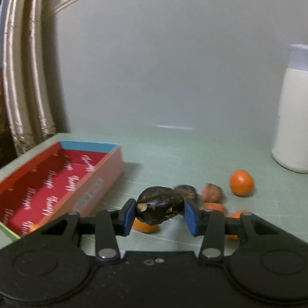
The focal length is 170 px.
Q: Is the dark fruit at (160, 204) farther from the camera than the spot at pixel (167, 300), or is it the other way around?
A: dark fruit at (160, 204)
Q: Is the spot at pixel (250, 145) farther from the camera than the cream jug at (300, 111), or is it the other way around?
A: spot at pixel (250, 145)
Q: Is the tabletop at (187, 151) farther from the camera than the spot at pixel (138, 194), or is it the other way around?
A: tabletop at (187, 151)
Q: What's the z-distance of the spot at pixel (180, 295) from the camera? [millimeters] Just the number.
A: 36
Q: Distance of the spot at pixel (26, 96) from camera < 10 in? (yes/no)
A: no
